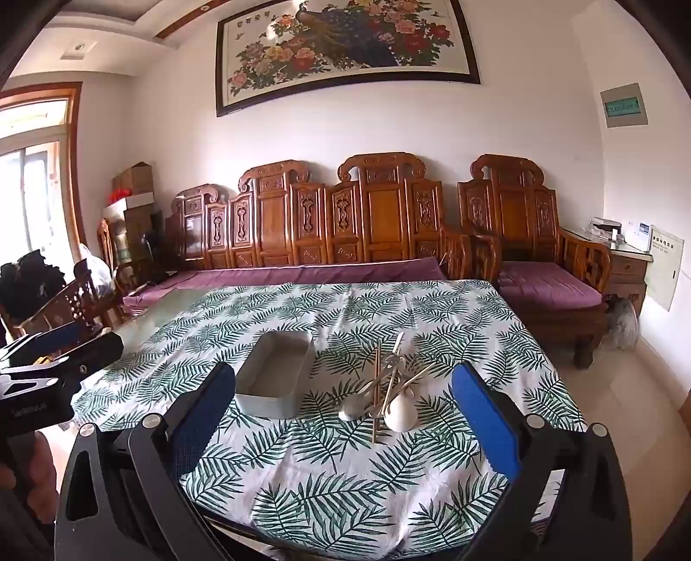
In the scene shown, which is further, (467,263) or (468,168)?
(468,168)

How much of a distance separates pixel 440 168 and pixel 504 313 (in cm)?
111.0

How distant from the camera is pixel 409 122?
1.34 metres

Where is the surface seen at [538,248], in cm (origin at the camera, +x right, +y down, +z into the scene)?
(120.5, -26.4, 130.9)

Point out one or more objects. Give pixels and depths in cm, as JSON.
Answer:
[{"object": "grey oblong metal tray", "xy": [276, 380], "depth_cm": 50.7}]

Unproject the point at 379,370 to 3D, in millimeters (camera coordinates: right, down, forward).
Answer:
(70, 156, 508)

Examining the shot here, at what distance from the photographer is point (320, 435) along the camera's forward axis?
0.38m

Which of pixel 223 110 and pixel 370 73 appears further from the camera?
pixel 223 110

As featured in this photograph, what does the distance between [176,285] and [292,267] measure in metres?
0.81

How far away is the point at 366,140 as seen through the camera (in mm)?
1432

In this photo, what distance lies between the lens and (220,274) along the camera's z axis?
5.368 ft

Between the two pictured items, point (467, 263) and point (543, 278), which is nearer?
point (467, 263)

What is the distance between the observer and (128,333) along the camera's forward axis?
720mm

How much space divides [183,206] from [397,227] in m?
1.64

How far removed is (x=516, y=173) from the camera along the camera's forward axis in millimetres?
1265

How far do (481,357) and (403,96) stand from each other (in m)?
1.54

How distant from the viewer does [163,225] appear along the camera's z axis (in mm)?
1851

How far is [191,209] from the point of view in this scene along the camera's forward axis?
1759 mm
